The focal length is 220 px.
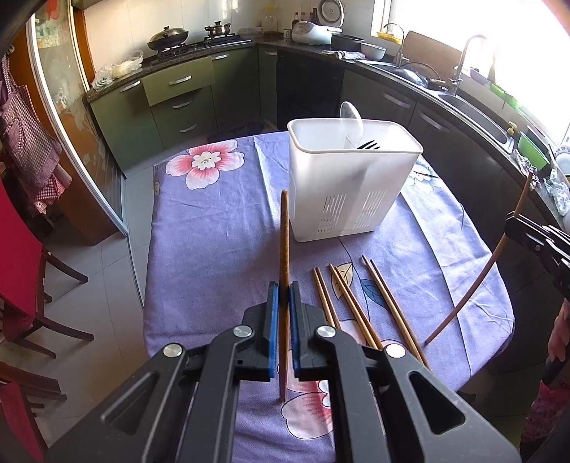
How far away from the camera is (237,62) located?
4.149 feet

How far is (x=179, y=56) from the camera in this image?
1.036m

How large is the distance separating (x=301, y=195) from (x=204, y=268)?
0.542 feet

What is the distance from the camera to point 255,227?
327mm

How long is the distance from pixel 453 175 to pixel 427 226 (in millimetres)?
524

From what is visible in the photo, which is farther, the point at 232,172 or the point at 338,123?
the point at 232,172

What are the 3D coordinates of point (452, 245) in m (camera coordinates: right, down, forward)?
(0.302, 0.024, 0.317)

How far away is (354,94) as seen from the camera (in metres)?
0.869

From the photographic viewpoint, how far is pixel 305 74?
41.48 inches

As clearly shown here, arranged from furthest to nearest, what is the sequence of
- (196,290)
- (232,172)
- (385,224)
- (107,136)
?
(107,136), (232,172), (385,224), (196,290)

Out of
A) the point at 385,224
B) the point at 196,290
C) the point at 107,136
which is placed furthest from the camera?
the point at 107,136

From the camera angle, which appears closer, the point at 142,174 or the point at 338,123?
the point at 338,123

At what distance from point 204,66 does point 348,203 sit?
1.483 metres

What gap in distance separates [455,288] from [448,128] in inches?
24.68

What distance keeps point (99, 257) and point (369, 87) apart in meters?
1.775

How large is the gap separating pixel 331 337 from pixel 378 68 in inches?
47.48

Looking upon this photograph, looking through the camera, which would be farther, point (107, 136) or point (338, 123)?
point (107, 136)

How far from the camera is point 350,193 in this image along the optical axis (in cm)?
23.9

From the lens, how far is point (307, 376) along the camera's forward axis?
0.217ft

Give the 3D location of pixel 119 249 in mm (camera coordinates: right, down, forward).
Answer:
(-1028, 107, 1098)

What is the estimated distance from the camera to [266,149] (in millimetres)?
439

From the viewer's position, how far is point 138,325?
0.851m

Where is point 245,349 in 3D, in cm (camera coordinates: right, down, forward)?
(-1.4, 4.4, 7.3)
